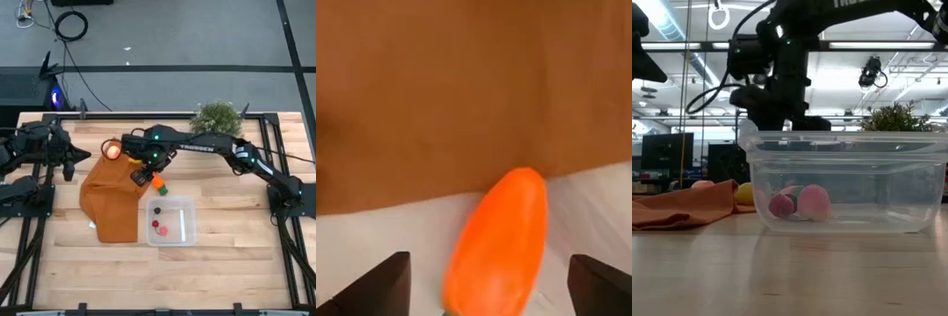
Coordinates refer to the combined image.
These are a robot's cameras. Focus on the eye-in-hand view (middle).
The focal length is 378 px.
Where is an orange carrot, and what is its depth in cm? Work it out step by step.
Pixel: (495, 263)
Edge pixels: (455, 251), (535, 284)
Apparent span = sqrt((535 - 455)^2 + (284 - 251)^2) = 87 px
Physical span ≈ 3.6 cm
Depth = focal length * physical span / apparent span = 378 * 3.6 / 87 = 15.6 cm
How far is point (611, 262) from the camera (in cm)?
18.1
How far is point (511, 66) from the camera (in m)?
0.153
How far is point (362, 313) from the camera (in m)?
0.070
